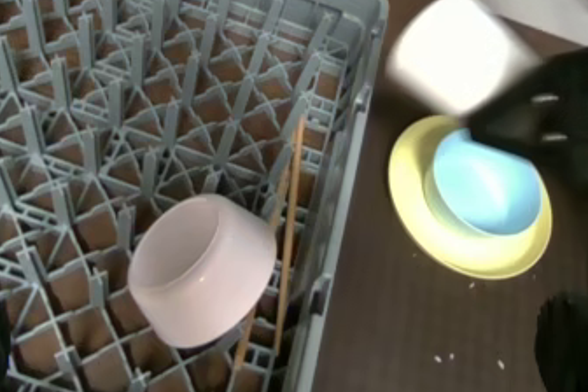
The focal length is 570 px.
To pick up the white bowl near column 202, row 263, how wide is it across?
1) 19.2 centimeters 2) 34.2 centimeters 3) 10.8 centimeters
3

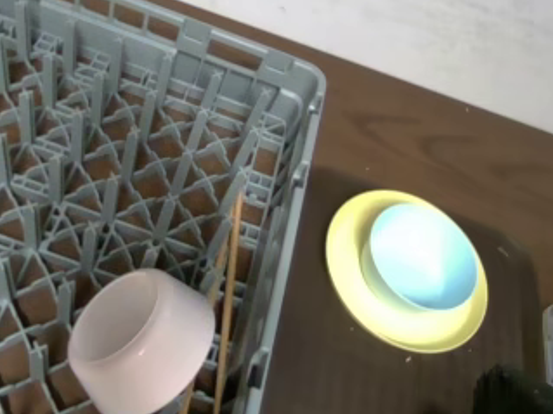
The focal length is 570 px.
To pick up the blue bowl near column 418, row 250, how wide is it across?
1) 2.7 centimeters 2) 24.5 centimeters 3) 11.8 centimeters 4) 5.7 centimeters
3

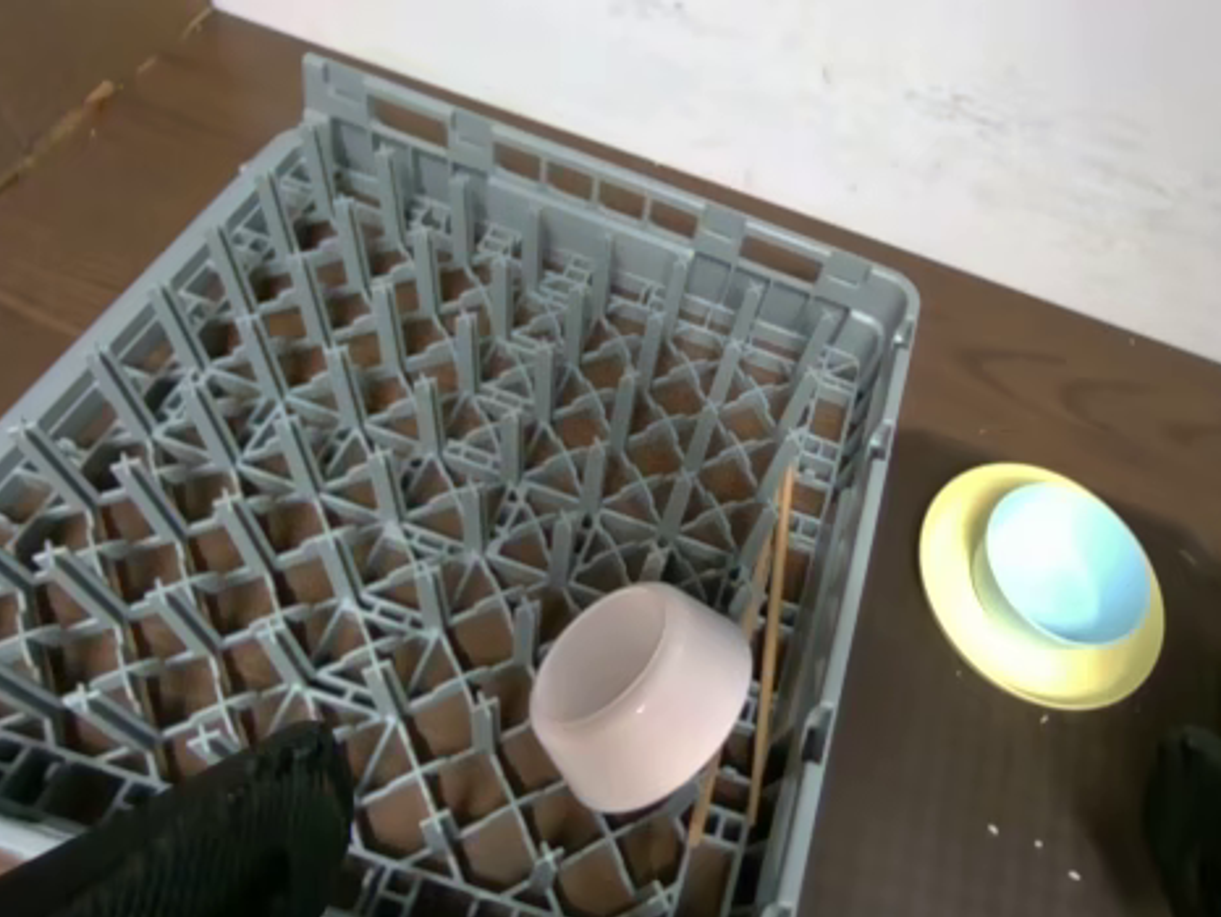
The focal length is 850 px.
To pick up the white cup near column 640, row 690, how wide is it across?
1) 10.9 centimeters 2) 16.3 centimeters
1

